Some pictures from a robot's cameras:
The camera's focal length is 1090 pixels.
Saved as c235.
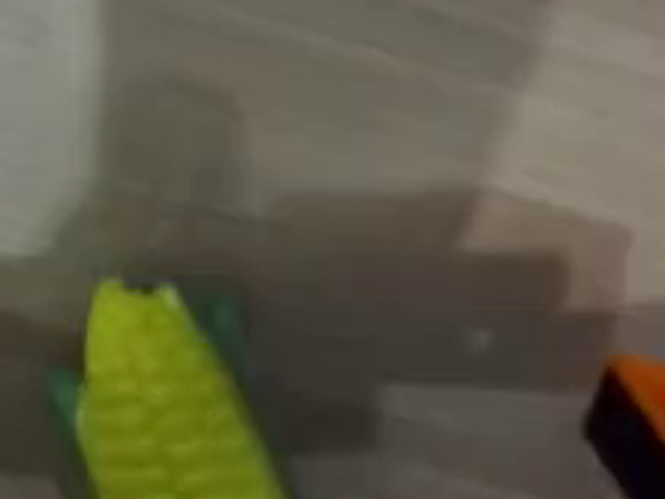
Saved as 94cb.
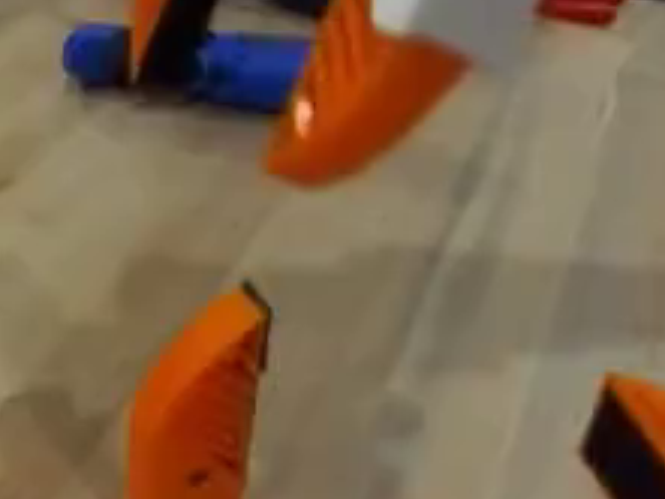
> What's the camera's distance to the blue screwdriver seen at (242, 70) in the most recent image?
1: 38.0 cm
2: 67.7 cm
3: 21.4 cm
2
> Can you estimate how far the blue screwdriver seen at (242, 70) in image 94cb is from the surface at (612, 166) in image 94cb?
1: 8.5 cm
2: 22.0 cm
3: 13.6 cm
2
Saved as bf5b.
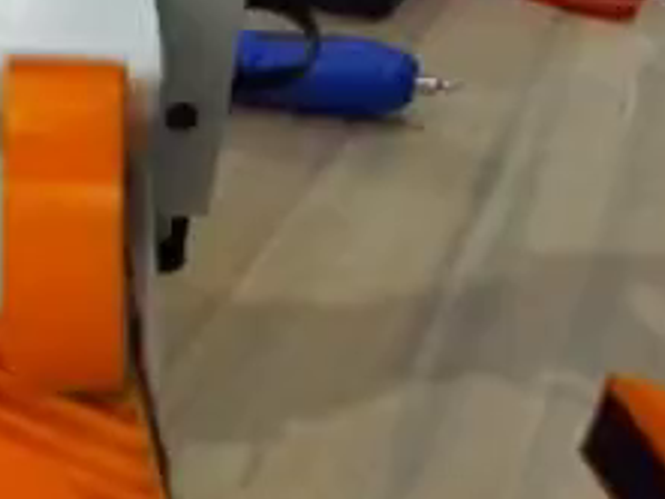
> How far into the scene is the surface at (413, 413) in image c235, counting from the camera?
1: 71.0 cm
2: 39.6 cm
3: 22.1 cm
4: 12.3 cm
3
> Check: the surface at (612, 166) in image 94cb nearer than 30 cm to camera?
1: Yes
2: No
2
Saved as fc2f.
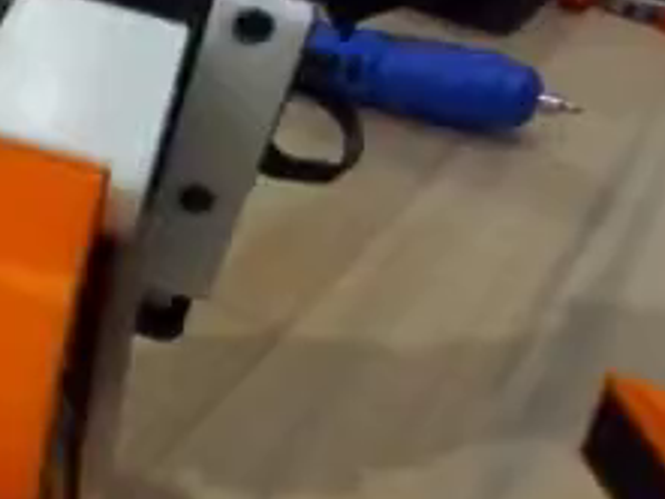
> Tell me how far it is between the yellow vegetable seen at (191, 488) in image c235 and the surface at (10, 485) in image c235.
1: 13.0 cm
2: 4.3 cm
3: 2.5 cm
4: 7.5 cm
2
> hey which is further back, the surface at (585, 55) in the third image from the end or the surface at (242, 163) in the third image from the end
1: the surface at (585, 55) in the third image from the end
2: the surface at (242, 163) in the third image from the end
1
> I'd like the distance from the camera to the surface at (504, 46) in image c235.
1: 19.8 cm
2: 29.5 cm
1
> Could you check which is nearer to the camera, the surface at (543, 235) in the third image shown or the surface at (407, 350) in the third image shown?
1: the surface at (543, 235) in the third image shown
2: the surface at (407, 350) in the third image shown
2
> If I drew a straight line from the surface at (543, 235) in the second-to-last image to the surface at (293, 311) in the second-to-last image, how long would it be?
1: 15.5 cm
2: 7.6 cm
1
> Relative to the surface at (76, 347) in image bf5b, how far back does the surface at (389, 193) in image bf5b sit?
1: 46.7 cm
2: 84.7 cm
1
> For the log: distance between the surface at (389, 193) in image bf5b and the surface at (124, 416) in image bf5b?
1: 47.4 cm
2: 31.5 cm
1
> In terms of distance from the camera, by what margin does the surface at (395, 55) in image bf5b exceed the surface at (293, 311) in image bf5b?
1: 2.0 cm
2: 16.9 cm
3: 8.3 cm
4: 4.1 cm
2
